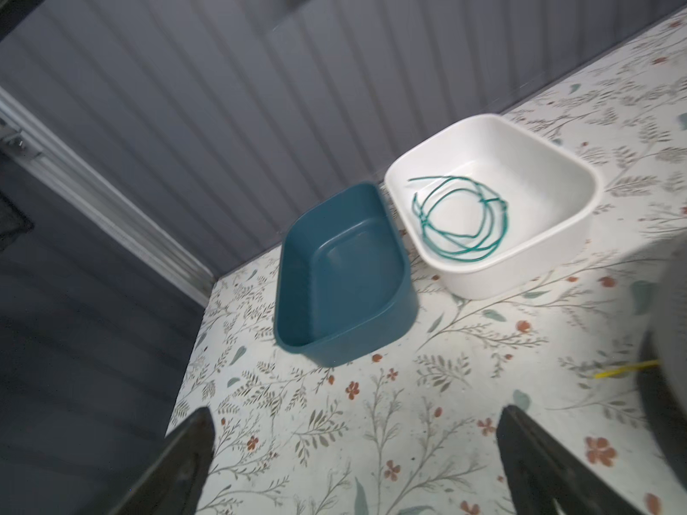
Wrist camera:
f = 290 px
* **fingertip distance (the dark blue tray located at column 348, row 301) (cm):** 28.5
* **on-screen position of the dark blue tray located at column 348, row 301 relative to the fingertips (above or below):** above
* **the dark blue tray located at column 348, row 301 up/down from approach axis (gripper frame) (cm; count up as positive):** -13.0
